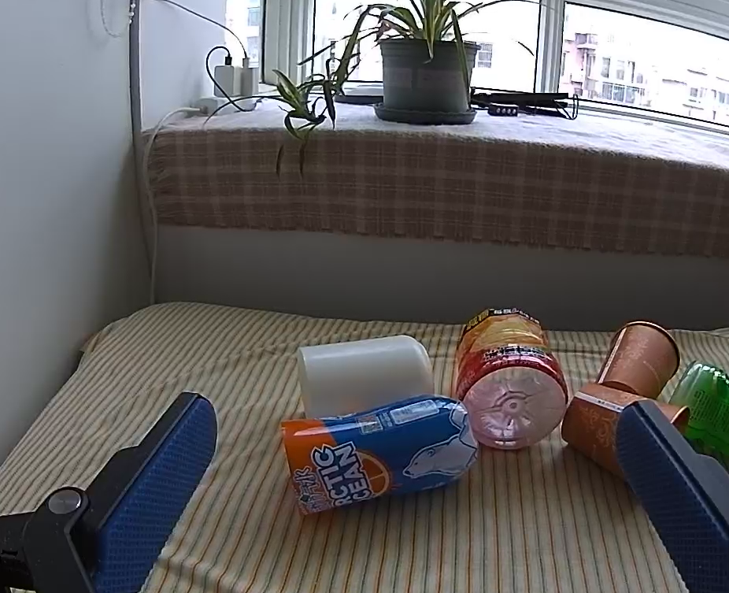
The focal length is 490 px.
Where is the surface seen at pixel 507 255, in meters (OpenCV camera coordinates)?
(0.177, -0.050, 0.584)

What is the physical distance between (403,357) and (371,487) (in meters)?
0.106

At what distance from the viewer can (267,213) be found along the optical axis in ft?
1.977

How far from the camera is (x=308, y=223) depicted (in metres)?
0.602

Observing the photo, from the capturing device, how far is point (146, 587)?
0.237 meters

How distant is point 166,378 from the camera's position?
42.9 centimetres

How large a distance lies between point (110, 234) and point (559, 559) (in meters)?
0.598

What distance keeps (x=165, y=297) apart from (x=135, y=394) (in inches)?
11.62

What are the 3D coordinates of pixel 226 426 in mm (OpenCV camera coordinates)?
(-114, 106, 377)

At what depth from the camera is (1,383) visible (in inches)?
15.02

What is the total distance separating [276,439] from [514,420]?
0.183m

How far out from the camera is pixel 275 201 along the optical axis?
1.954ft

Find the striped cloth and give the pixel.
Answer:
(409, 591)

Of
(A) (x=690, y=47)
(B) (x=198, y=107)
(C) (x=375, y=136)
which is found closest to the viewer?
(C) (x=375, y=136)

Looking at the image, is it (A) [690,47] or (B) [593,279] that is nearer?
(B) [593,279]

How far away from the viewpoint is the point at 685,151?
22.34 inches

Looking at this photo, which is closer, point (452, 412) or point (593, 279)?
point (452, 412)

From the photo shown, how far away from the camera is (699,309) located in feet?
1.883
